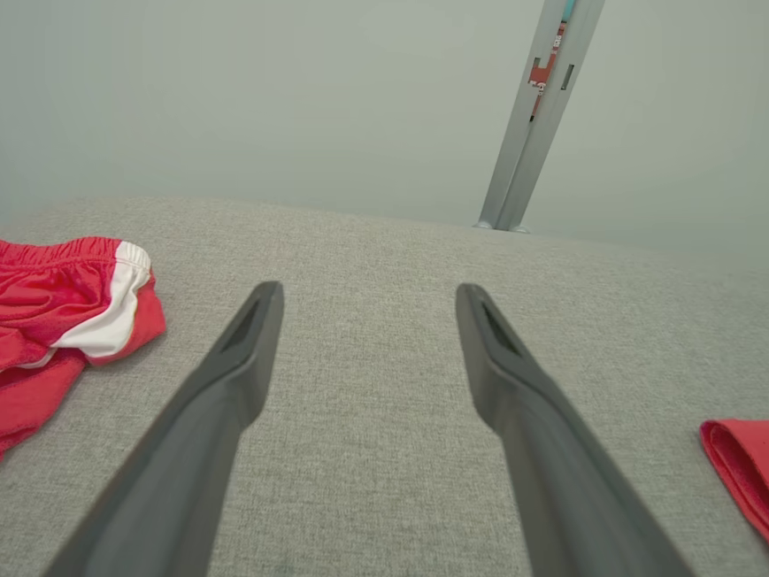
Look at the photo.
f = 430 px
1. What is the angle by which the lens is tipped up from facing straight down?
Around 53°.
